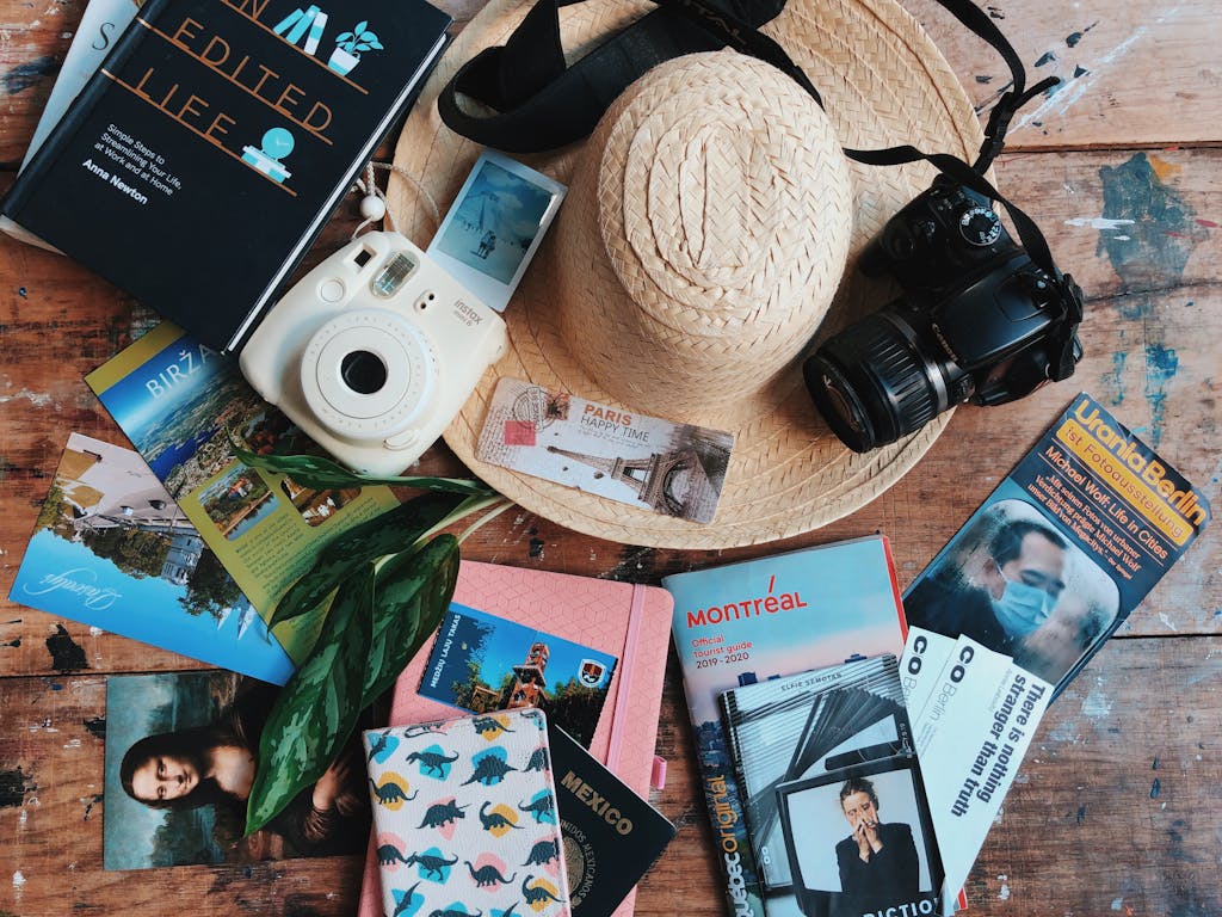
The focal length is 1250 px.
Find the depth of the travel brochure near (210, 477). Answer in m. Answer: 0.659 m.
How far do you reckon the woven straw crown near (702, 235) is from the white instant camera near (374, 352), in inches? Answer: 6.6 in.
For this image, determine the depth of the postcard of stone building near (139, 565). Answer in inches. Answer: 26.0 in.
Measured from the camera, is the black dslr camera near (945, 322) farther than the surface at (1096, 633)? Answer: No.
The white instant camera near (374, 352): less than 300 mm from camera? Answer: No.
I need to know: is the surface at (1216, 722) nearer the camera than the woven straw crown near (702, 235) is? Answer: No.
